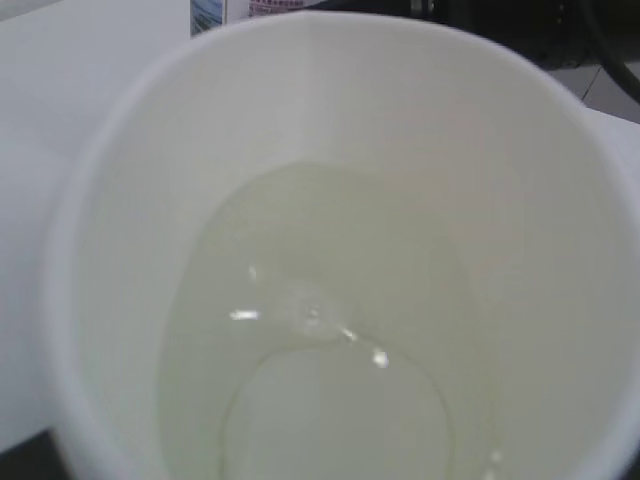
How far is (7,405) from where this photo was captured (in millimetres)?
168

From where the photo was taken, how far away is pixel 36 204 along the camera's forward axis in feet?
0.79

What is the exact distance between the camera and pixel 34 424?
165mm

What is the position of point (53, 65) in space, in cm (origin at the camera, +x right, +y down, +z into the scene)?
(-18.5, -11.0, 34.5)

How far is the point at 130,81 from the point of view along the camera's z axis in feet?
1.14

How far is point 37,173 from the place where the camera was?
0.848 feet

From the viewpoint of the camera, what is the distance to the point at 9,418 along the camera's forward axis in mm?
165

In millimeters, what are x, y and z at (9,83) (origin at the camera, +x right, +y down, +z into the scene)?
(-199, -90, 318)

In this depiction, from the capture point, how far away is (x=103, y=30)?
1.314 ft

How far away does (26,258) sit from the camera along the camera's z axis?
216mm

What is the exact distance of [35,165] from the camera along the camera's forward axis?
0.863 ft
